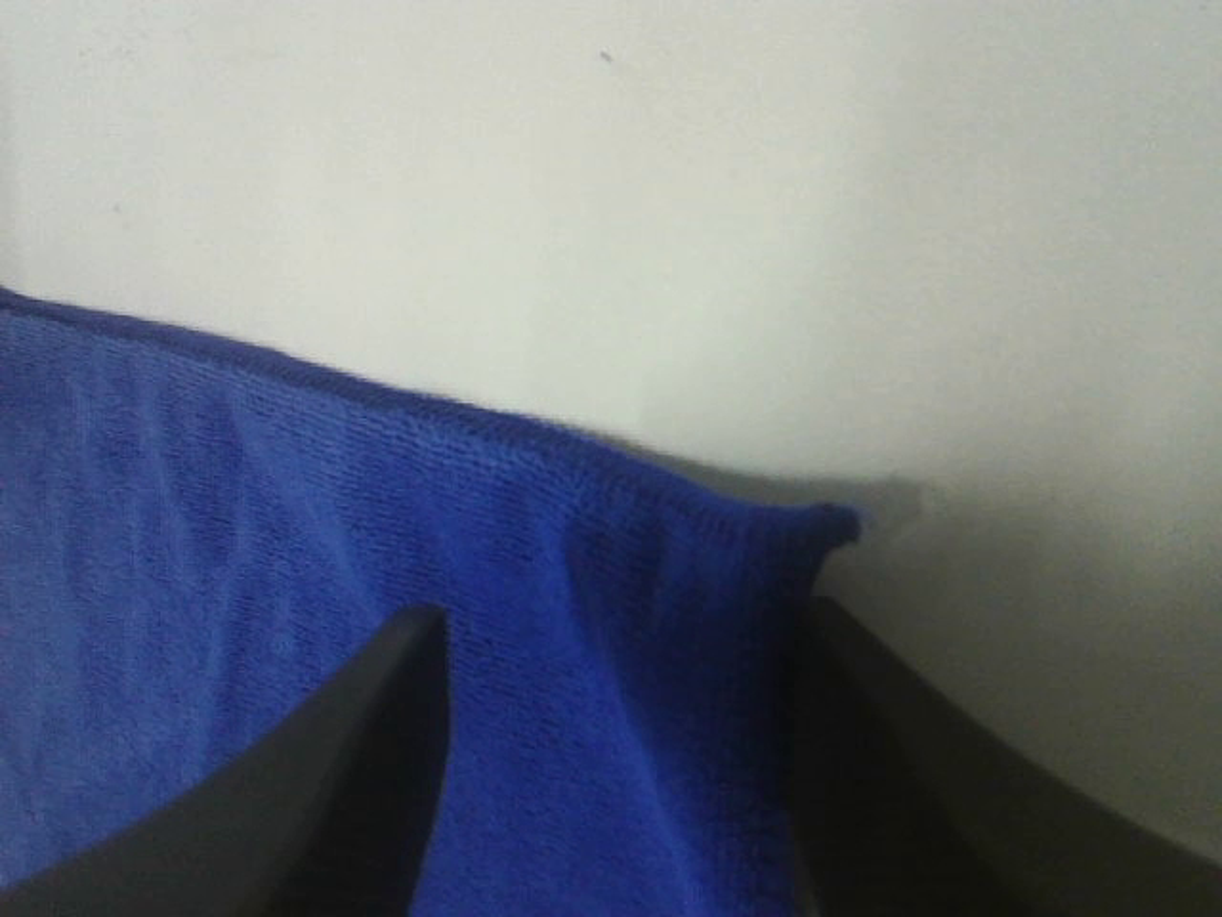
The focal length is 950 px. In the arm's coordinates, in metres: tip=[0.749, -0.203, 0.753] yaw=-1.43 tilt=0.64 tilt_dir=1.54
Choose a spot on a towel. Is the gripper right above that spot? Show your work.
Towel: at (222, 507)
Where the gripper would land: (643, 652)
Gap right in the picture ≈ -0.114 m
Gap up in the picture ≈ -0.008 m, after correcting for the viewing angle (in raw pixels, the point is above the landing spot)
Picture right, in the arm's axes = (cos(yaw), sin(yaw)) = (cos(-1.43), sin(-1.43)) = (0.140, -0.990)
Picture up, in the arm's axes = (-sin(yaw), cos(yaw)) = (0.990, 0.140)
Move = gap right * picture right + gap up * picture up = -0.114 * (0.140, -0.990) + (-0.008) * (0.990, 0.140) = (-0.024, 0.112) m
Goal = tip + move = (0.749, -0.203) + (-0.024, 0.112) = (0.725, -0.091) m
Length of the move = sqrt((-0.024)^2 + 0.112^2) = 0.115 m
Lined up (within 0.02 m)? 0.115 >= 0.02, so no
